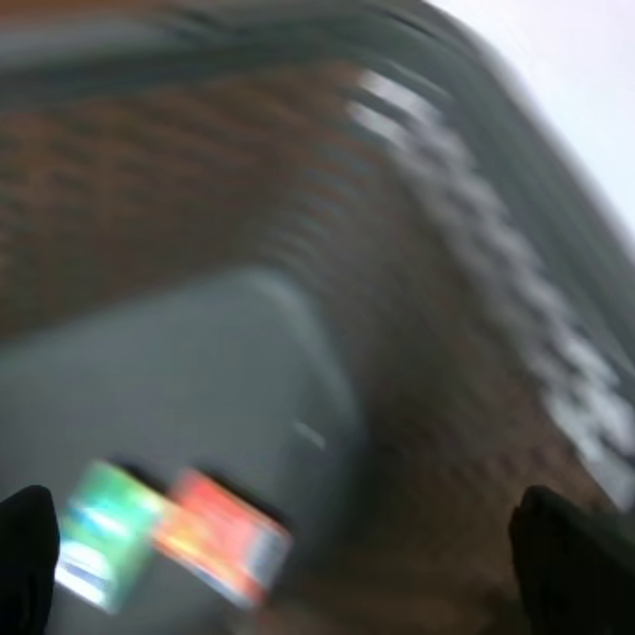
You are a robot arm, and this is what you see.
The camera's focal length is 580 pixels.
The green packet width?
Around 2.4 inches across.

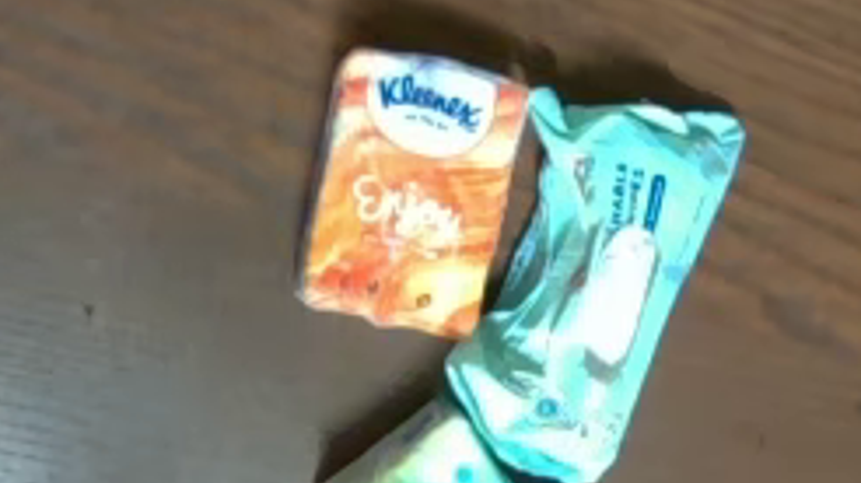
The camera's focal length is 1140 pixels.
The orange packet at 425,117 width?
Around 2.0 inches across.

